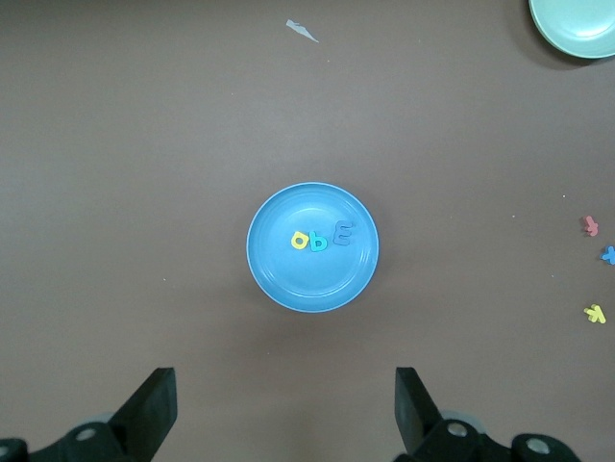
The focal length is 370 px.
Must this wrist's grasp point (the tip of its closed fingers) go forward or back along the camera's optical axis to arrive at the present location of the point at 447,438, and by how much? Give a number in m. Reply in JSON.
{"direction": "back", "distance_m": 0.063}

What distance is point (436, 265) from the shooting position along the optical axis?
1.927 ft

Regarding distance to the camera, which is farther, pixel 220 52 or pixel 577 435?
pixel 577 435

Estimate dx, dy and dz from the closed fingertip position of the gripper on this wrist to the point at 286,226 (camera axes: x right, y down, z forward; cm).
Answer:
(-2.6, -7.5, 40.6)

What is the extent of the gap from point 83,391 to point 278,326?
1.114 feet

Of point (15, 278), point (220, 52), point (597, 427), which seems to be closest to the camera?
point (220, 52)

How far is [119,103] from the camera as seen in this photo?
553mm

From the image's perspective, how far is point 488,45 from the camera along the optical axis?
552 mm

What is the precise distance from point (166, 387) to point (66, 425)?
2.097 feet

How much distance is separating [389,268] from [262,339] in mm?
232

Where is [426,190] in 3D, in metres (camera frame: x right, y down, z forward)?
(0.178, -0.069, 0.574)

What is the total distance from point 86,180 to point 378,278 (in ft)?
1.558

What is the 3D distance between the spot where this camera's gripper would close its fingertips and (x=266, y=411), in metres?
0.508

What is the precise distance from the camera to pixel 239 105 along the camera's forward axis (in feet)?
1.825

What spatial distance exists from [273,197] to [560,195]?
1.465 ft

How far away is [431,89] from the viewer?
1.829ft

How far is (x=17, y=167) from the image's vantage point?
1.847ft

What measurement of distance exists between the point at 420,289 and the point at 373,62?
0.355 meters

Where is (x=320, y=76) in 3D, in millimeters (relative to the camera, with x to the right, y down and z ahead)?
(15, -236, 553)

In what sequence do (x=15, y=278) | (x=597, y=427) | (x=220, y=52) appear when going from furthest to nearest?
(x=597, y=427), (x=15, y=278), (x=220, y=52)

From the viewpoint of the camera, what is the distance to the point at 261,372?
1.985 ft

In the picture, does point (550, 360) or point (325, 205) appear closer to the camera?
point (325, 205)

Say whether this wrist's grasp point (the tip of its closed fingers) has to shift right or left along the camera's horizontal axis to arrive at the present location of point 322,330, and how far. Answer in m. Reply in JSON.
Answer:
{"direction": "right", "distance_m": 0.029}

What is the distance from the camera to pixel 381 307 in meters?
0.594

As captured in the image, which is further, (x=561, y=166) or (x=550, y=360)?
(x=550, y=360)

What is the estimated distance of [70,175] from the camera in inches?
22.25

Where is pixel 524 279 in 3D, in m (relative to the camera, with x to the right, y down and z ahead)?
(0.342, 0.071, 0.592)
